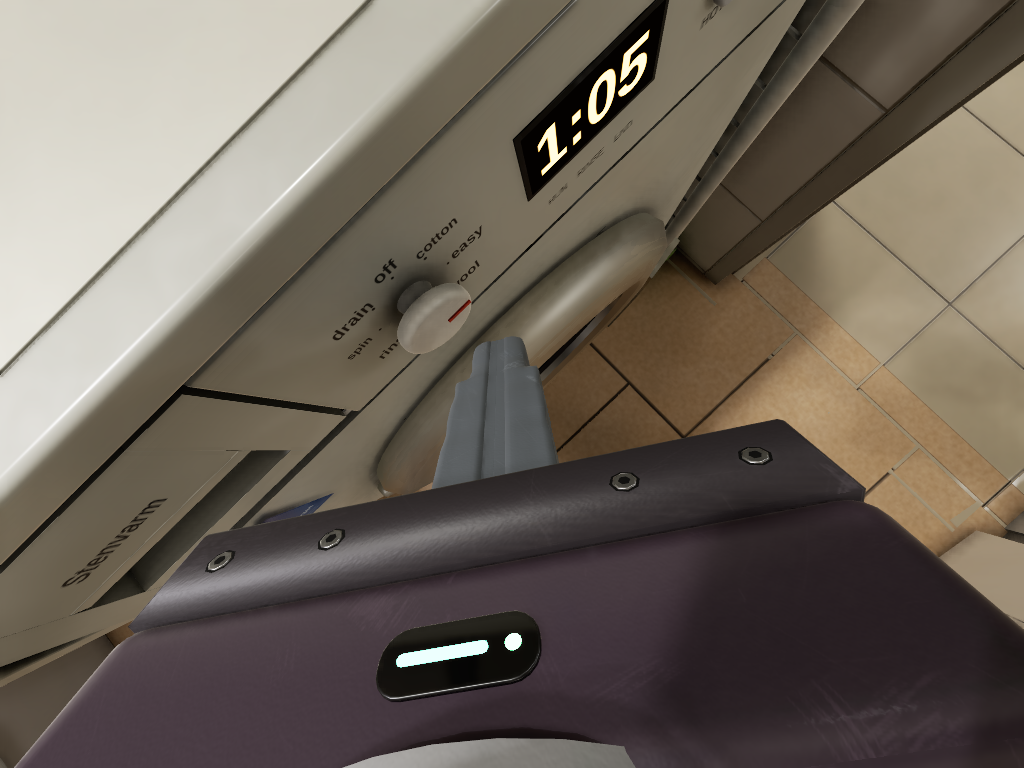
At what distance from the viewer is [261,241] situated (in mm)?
125

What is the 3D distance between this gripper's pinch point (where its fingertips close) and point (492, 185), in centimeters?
8.2

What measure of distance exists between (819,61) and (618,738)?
0.626 m

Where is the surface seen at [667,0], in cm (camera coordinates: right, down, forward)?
(6.6, -16.4, 17.8)

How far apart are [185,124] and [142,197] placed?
0.025 meters

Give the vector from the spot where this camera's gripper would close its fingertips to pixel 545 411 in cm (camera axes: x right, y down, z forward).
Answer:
(1.3, 1.6, -6.8)

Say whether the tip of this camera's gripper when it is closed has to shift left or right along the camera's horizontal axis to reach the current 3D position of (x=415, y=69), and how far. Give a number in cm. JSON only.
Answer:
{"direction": "left", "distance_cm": 2.4}

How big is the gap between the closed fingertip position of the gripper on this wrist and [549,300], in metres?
0.145

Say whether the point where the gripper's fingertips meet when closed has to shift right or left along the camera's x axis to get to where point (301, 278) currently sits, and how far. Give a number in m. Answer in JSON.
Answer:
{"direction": "left", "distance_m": 0.073}

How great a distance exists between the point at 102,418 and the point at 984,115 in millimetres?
1501

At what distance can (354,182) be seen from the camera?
133 millimetres

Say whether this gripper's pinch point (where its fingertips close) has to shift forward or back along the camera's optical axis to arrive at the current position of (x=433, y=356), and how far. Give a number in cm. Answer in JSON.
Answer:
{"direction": "forward", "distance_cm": 10.1}

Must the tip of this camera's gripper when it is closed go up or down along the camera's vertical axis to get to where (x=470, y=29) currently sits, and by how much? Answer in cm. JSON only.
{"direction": "up", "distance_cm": 9.4}

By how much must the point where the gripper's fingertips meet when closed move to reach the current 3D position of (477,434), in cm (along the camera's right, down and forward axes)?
(-0.6, 2.2, -7.4)

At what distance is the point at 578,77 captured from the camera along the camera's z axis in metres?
0.175

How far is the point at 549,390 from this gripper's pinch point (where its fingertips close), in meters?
0.777

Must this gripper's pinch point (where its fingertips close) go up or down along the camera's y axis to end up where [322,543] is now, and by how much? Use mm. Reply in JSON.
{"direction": "down", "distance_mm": 36}

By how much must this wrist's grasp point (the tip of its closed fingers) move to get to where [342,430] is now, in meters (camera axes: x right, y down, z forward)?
(-0.106, 0.039, 0.085)

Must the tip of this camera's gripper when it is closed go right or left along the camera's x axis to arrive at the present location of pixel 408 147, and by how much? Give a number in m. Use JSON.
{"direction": "left", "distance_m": 0.031}

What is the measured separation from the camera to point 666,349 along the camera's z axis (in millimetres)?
937
